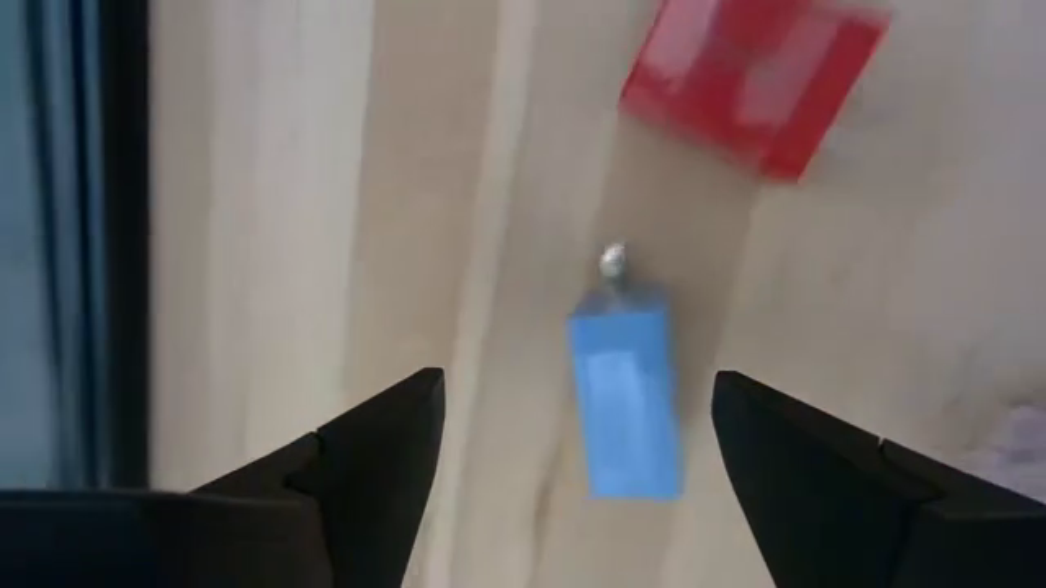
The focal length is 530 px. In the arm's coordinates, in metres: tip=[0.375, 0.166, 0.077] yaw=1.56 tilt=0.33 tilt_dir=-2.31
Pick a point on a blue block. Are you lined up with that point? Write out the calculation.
Blue block: at (625, 402)
Spot straight below the gripper: (601, 346)
Offset right in the picture ≈ 0.006 m
Offset up in the picture ≈ -0.016 m
Picture right, in the arm's axes = (cos(yaw), sin(yaw)) = (cos(1.56), sin(1.56)) = (0.011, 1.000)
Picture up, in the arm's axes = (-sin(yaw), cos(yaw)) = (-1.000, 0.011)
Move = offset right * picture right + offset up * picture up = 0.006 * (0.011, 1.000) + (-0.016) * (-1.000, 0.011) = (0.016, 0.006) m
Target = tip + move = (0.375, 0.166) + (0.016, 0.006) = (0.391, 0.172) m
Distance to move = sqrt(0.016^2 + 0.006^2) = 0.017 m
Lined up (within 0.02 m)? 0.017 < 0.02, so yes
